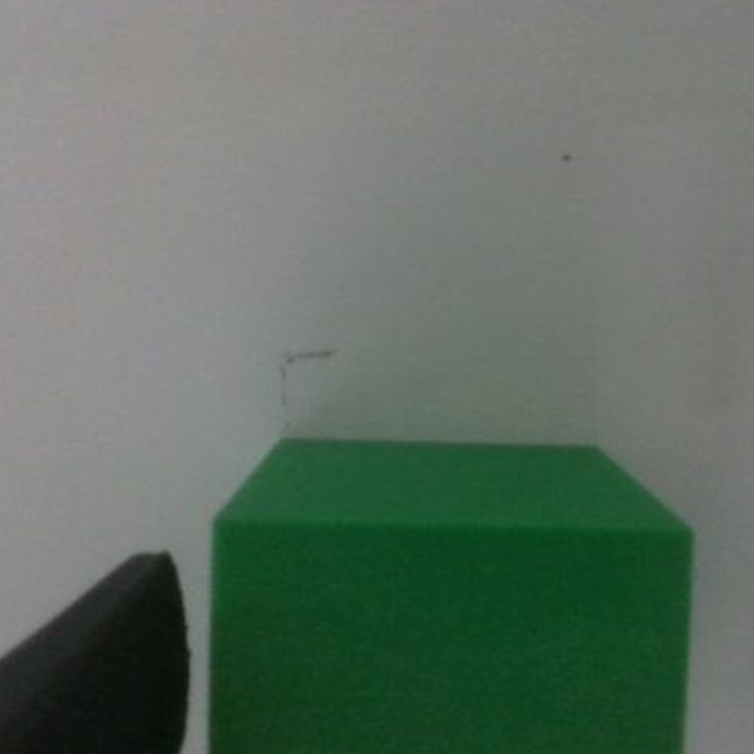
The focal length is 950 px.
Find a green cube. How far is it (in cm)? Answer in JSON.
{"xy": [453, 579], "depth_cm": 11.0}
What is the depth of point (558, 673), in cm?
11.2
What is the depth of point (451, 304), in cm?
15.4
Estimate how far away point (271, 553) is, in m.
0.11
